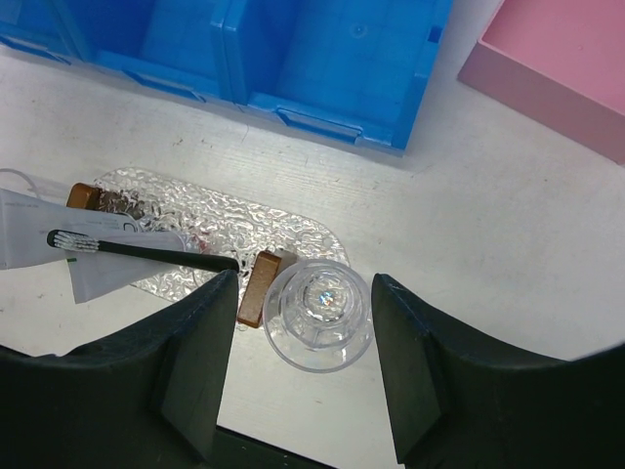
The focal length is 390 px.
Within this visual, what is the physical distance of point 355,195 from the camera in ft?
1.215

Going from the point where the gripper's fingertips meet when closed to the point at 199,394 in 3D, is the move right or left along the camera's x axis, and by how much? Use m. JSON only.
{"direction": "left", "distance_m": 0.026}

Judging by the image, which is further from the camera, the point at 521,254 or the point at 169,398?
the point at 521,254

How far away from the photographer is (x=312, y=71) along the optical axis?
374 mm

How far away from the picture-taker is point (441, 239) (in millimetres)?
359

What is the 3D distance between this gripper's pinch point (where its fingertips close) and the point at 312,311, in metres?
0.217

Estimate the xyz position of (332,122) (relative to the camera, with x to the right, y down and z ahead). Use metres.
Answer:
(0.018, -0.091, 0.318)

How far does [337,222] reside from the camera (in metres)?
0.372

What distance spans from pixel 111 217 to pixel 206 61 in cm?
19.0

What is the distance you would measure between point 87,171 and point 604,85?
1.673 ft

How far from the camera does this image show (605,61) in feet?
1.113

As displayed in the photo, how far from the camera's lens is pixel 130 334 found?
84mm

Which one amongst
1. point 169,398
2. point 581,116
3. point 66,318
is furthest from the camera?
point 66,318

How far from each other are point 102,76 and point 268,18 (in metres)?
0.211

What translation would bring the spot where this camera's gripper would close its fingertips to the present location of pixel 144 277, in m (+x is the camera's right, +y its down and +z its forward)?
(-0.115, 0.013, 0.122)

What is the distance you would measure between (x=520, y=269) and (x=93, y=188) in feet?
1.256

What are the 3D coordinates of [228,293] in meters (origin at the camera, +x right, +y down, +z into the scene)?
(-0.028, 0.021, 0.132)

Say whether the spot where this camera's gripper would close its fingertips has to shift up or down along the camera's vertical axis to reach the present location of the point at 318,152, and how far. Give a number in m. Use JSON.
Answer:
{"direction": "up", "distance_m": 0.097}

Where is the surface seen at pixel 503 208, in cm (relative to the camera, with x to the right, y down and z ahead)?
(17.8, -2.3, 35.2)

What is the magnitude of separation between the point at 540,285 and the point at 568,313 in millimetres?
34

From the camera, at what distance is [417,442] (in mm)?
88

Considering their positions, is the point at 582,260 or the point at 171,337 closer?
the point at 171,337

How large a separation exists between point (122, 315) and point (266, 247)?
0.171m

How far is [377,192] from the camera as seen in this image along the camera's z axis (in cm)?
36.8

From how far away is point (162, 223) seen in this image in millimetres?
394

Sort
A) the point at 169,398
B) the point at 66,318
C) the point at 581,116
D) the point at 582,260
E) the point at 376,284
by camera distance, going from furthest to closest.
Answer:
the point at 66,318, the point at 582,260, the point at 581,116, the point at 376,284, the point at 169,398

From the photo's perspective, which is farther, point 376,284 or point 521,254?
point 521,254
